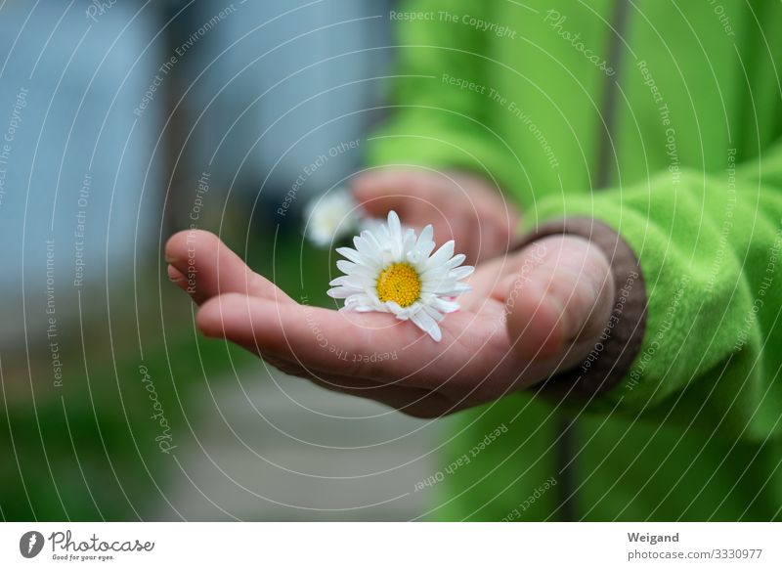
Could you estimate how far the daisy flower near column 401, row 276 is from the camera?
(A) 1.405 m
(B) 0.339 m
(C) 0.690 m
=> B
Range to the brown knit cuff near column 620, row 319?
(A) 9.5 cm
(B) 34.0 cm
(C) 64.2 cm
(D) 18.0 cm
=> B
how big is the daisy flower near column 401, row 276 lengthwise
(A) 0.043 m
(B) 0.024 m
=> A
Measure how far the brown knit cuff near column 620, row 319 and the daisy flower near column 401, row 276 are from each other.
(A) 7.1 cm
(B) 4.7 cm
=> A
